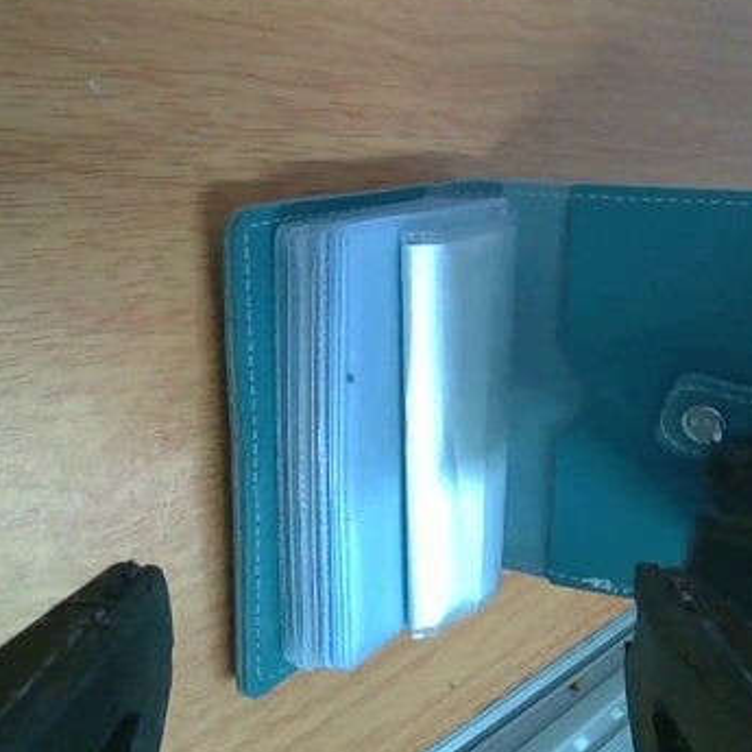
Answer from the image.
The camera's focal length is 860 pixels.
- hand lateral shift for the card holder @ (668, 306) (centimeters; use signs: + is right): 6.0
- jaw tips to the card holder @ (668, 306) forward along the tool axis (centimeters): 10.4
